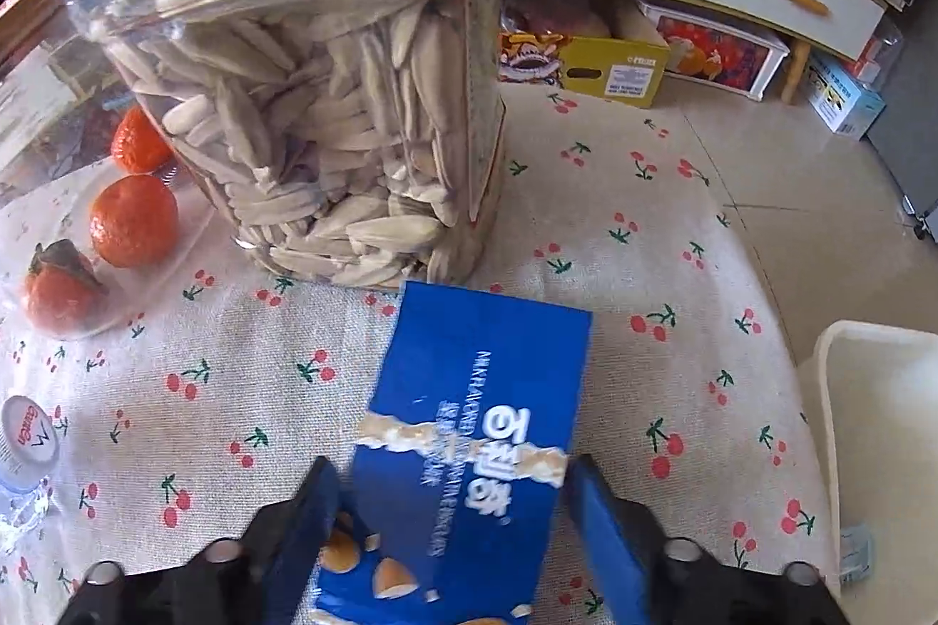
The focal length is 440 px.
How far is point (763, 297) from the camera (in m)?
0.14
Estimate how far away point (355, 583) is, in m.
0.10
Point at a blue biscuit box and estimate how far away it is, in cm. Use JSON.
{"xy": [434, 558], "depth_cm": 9.5}
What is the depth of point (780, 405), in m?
0.13
